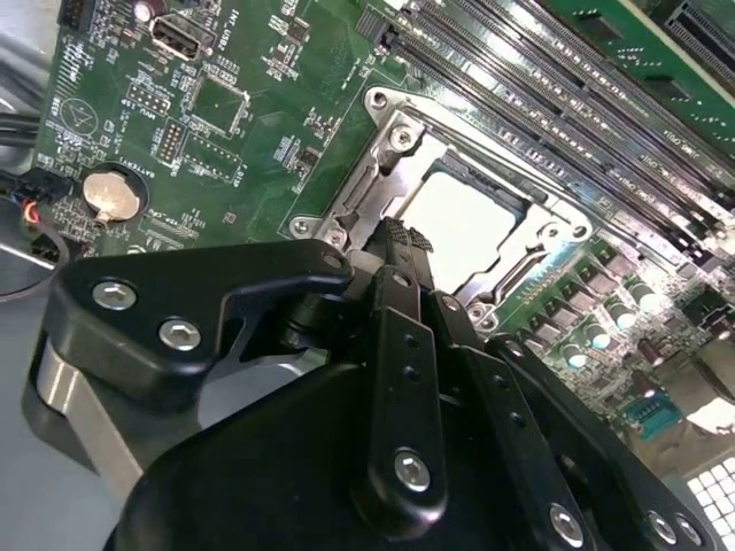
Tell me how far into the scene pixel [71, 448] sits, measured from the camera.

8 centimeters

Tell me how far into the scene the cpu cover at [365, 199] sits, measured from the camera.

16 centimeters

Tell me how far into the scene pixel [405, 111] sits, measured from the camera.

15 centimeters

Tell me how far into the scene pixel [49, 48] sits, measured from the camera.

16 centimeters

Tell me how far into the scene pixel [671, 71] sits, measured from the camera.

12 centimeters

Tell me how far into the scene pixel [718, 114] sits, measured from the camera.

13 centimeters

